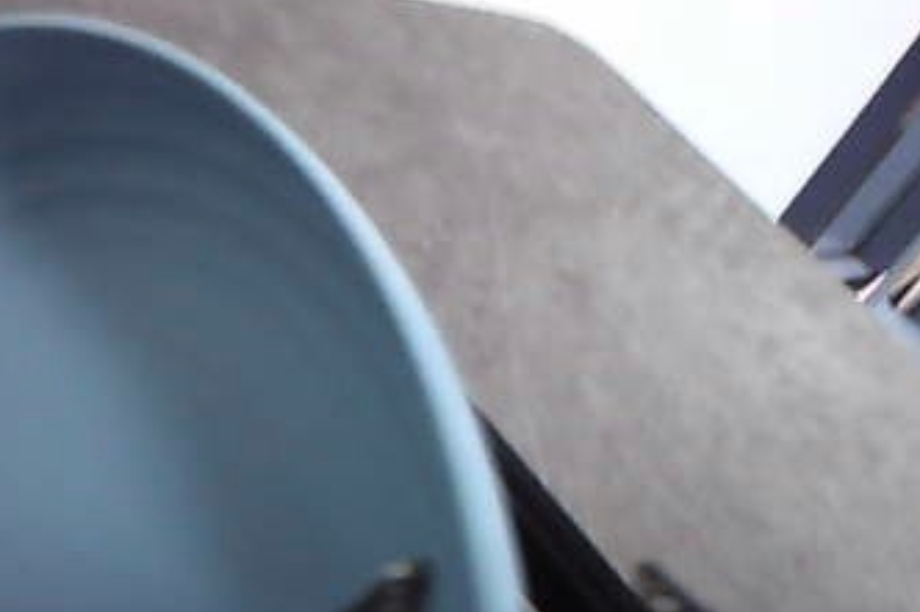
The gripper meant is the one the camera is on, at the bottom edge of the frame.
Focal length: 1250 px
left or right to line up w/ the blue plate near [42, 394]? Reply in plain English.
The lateral correction needed for the blue plate near [42, 394] is to the left.
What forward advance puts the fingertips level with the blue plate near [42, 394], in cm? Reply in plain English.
The forward offset of the blue plate near [42, 394] from the gripper's fingertips along the gripper's axis is 6.0 cm.
